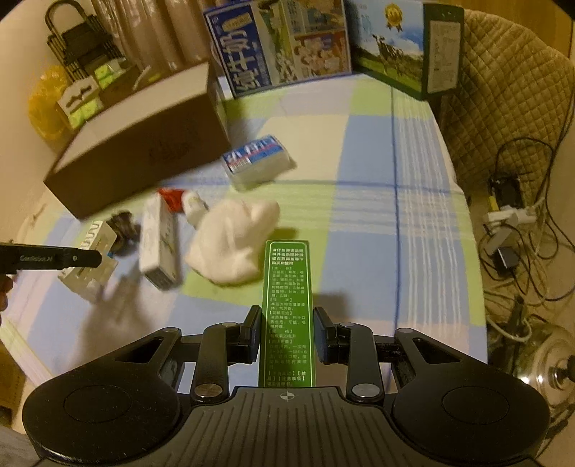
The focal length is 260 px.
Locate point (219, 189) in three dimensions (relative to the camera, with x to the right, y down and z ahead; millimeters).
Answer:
(-97, -84, 371)

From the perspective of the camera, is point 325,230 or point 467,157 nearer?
point 325,230

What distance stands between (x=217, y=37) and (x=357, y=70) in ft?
1.08

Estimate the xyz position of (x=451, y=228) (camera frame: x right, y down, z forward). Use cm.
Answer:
(18.4, -2.3, 26.2)

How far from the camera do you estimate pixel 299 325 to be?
0.12 metres

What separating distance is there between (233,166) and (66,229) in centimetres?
39.9

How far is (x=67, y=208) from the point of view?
0.39 metres

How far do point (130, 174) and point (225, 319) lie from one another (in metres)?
0.31

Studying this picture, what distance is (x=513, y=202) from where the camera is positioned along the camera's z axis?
0.56 metres

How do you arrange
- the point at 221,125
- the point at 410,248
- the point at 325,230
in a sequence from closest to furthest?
the point at 410,248, the point at 325,230, the point at 221,125

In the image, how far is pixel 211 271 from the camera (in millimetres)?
268

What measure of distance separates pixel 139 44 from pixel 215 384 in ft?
7.26

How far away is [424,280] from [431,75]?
39.9cm

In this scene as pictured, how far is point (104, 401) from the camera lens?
0.04m

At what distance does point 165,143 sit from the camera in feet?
1.18

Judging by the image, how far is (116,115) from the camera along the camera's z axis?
0.49 meters

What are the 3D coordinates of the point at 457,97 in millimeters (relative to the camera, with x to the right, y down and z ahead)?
(406, -361, 471)

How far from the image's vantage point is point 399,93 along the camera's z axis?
0.44 meters

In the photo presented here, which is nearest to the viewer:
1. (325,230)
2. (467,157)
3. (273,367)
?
(273,367)

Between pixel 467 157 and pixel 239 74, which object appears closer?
pixel 239 74

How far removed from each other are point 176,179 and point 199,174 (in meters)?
0.05

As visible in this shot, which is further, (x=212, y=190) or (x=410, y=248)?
(x=212, y=190)

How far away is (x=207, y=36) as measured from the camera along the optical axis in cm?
125.8
